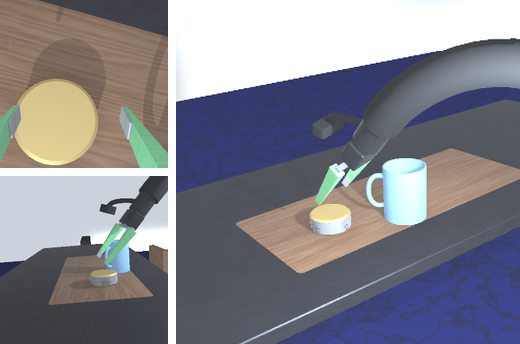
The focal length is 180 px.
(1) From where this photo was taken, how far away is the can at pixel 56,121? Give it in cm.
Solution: 17.4
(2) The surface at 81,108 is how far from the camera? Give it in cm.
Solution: 18.2
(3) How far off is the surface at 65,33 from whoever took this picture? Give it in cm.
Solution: 24.4
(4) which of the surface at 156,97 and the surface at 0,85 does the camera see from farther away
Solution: surface at 156,97
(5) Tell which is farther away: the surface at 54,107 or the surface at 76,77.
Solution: surface at 76,77
